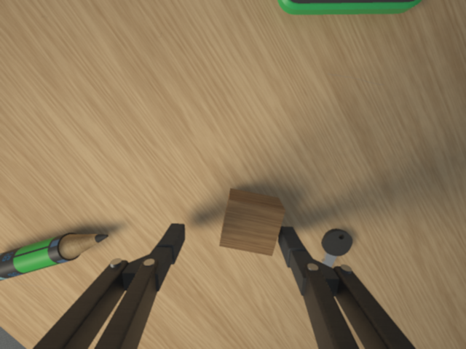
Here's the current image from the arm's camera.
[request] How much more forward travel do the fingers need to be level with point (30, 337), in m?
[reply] Around 0.014 meters forward.
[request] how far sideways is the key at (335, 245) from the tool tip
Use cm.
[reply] 7.2 centimeters to the right to line up with the key at (335, 245).
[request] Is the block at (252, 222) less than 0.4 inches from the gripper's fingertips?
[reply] No
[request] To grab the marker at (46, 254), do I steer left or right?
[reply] Looks like left.
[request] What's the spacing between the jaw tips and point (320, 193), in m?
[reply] Around 0.065 meters, I'd say.
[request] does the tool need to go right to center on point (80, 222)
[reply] No
